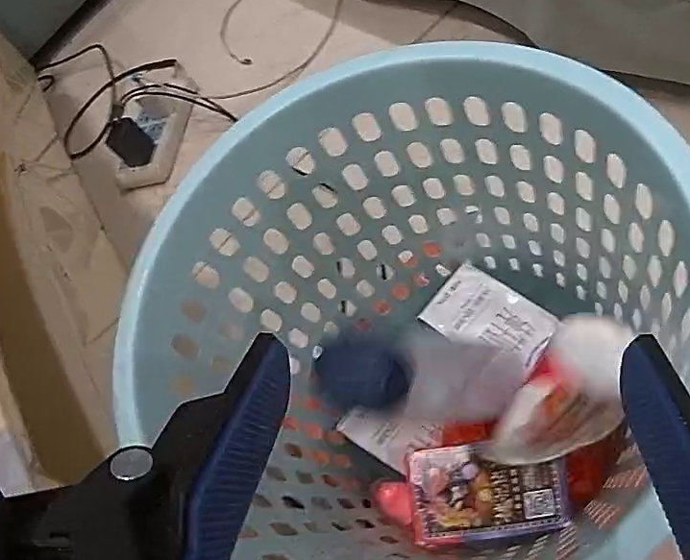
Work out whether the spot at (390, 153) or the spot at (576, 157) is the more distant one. the spot at (390, 153)
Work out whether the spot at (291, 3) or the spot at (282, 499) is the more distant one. the spot at (291, 3)
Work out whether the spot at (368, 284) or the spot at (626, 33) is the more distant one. the spot at (626, 33)
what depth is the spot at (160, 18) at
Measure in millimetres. 1059 mm
